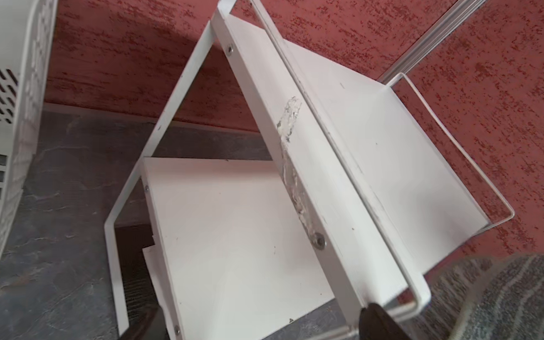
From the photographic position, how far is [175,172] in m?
0.312

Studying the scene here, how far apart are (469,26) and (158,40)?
0.729 metres

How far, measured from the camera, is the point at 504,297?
196mm

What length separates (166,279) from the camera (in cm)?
25.1

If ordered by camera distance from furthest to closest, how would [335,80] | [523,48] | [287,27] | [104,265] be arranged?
[523,48] > [287,27] > [104,265] > [335,80]

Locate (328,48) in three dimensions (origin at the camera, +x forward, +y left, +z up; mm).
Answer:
(637, -128, 260)

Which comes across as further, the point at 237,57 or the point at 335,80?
the point at 335,80

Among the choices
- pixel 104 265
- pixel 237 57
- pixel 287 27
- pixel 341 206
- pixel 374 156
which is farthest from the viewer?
pixel 287 27

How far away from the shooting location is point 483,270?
214 millimetres

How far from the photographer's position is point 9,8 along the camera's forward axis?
250 mm

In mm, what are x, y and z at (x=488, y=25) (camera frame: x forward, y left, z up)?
(670, -509, 321)

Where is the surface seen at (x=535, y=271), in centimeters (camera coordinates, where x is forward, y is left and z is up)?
(19.6, -17.6, -6.3)

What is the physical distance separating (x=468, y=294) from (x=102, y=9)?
1.698 feet

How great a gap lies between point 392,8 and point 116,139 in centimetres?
62.4

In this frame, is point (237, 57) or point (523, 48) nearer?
point (237, 57)

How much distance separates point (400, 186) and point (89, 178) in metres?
0.433

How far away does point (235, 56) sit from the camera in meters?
0.182

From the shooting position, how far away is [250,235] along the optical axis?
332mm

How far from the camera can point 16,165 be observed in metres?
0.261

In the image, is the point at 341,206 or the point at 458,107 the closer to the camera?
the point at 341,206

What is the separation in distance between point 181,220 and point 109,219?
0.553 feet

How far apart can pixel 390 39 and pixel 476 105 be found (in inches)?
10.00

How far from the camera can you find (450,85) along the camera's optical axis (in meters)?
0.727
